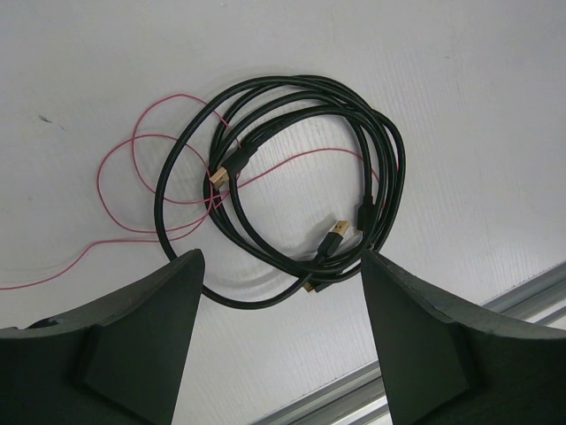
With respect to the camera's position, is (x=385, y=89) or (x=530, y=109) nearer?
(x=385, y=89)

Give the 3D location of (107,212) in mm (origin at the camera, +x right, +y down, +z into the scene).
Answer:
(-119, -4, 232)

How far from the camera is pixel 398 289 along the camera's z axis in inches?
4.06

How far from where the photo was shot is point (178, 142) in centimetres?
22.6

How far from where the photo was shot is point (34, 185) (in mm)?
218

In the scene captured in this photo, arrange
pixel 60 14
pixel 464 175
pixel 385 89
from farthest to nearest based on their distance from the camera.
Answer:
pixel 464 175, pixel 385 89, pixel 60 14

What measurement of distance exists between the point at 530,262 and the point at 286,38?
0.308 meters

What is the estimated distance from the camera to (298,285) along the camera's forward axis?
254 millimetres

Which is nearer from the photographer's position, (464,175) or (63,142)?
(63,142)

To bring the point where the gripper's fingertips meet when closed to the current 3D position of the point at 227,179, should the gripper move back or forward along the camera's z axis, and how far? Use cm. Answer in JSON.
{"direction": "forward", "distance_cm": 8.3}

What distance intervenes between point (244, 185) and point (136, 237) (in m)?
0.083

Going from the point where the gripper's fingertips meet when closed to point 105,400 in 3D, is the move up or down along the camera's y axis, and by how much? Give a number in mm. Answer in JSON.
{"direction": "down", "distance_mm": 21}

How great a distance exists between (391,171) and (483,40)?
0.442ft

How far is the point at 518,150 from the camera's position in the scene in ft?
1.011

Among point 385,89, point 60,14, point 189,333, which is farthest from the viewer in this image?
point 385,89

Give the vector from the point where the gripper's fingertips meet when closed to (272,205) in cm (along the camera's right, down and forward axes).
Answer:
(-0.7, -2.6, 11.1)

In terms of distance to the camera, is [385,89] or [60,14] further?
[385,89]

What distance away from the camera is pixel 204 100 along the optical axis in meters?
0.235

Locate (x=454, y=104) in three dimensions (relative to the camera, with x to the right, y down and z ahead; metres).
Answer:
(0.139, -0.093, 0.283)

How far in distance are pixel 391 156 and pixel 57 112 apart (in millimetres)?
230

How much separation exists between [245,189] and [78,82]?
12.5cm

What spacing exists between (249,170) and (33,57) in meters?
0.148

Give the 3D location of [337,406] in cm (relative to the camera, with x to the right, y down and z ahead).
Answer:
(4.7, 17.0, 31.0)

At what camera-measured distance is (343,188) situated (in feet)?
0.891

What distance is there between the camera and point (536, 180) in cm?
31.9

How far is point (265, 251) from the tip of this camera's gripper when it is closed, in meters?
0.101

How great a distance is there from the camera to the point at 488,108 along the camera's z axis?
0.292m
